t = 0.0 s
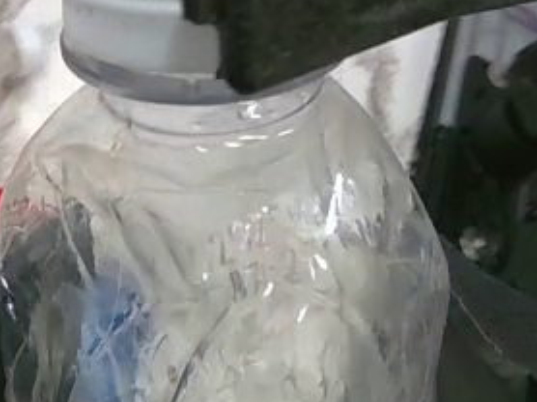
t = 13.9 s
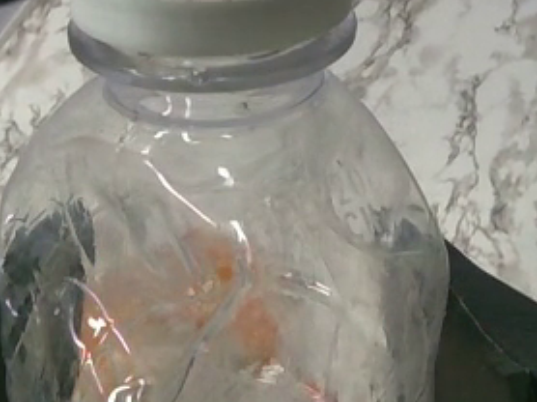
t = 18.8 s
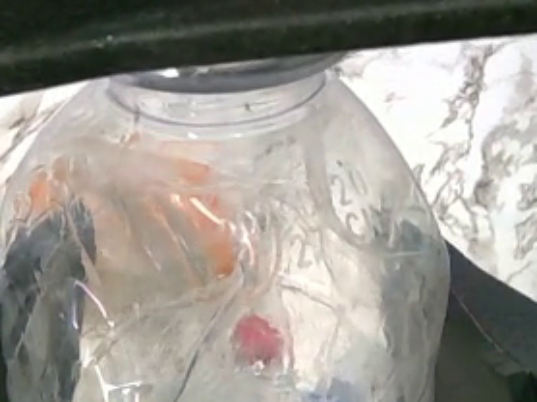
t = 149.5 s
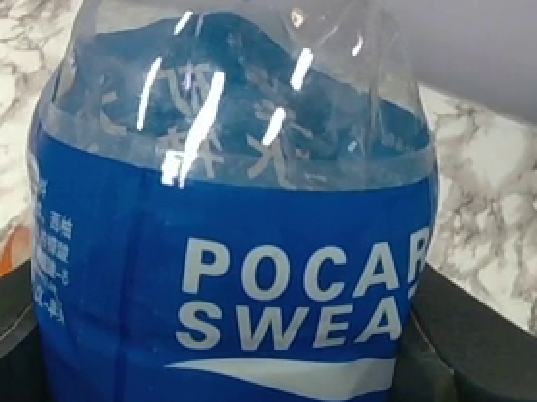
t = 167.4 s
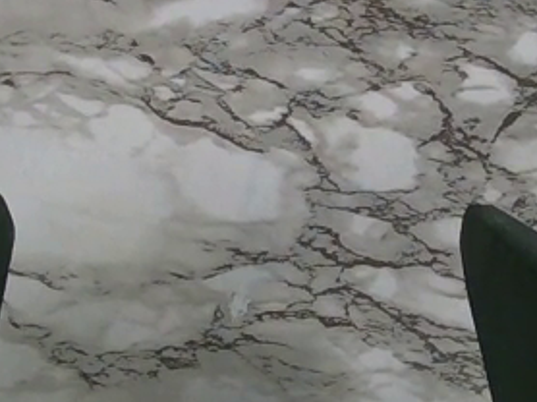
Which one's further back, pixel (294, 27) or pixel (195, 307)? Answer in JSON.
{"value": "pixel (294, 27)"}

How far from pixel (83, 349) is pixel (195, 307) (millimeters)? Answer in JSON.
{"value_mm": 29}

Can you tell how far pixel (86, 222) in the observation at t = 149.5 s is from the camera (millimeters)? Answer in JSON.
{"value_mm": 83}

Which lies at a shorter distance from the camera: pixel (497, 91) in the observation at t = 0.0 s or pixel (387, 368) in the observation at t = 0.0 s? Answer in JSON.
{"value": "pixel (387, 368) in the observation at t = 0.0 s"}

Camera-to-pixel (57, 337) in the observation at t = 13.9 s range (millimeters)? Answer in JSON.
{"value_mm": 93}

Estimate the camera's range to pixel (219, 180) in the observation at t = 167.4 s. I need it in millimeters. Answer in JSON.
{"value_mm": 214}

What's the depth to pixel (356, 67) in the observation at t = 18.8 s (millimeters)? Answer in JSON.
{"value_mm": 644}

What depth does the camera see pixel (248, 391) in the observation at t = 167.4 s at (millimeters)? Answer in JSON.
{"value_mm": 192}

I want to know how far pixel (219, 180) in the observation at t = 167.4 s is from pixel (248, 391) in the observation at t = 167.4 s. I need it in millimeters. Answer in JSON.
{"value_mm": 58}

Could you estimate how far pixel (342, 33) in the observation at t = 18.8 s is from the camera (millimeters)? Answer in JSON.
{"value_mm": 59}

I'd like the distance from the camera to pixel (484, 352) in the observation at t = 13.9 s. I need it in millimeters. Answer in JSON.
{"value_mm": 81}

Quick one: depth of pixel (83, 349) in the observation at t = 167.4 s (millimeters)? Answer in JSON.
{"value_mm": 192}

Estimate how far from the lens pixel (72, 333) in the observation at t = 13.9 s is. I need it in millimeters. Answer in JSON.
{"value_mm": 91}

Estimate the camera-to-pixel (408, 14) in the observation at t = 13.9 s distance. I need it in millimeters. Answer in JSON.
{"value_mm": 743}

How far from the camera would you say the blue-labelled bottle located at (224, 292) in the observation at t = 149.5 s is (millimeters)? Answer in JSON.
{"value_mm": 83}

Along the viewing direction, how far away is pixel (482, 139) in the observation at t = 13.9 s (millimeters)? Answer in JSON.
{"value_mm": 648}

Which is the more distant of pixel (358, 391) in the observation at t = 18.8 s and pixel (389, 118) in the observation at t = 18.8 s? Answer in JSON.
{"value": "pixel (389, 118) in the observation at t = 18.8 s"}

